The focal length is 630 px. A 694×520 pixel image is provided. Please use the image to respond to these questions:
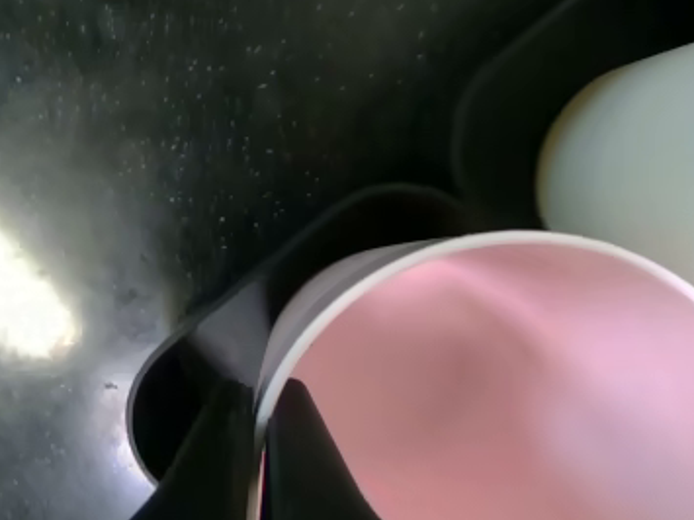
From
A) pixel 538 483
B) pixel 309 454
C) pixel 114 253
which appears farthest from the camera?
pixel 114 253

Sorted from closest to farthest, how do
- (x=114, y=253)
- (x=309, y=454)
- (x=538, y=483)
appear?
(x=309, y=454), (x=538, y=483), (x=114, y=253)

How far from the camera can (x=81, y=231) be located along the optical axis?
165 mm

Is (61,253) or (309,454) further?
(61,253)

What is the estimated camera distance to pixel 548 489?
14.2 centimetres

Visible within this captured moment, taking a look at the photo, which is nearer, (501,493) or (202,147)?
(501,493)

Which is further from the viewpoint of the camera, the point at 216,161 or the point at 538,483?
the point at 216,161

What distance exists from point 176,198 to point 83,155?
0.092 feet

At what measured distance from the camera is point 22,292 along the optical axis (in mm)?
163

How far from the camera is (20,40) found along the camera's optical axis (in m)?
0.151

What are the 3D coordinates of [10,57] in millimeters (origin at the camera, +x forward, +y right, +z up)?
(151, -88, 53)

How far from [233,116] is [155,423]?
0.289ft

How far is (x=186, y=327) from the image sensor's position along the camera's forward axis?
17.4 centimetres

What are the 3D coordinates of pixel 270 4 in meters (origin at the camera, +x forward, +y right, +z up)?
(0.167, -0.021, 0.069)

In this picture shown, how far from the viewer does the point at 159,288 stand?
173 millimetres

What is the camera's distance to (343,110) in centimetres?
17.6

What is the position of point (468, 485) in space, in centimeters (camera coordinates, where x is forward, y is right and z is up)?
(15.0, 2.6, -5.0)

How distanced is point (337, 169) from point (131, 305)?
69 mm

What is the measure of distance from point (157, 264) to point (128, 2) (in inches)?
2.81

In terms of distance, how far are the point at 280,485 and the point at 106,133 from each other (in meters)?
0.119

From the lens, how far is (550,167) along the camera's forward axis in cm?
17.9

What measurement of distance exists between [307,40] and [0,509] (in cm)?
16.0

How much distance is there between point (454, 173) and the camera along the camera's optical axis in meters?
0.186
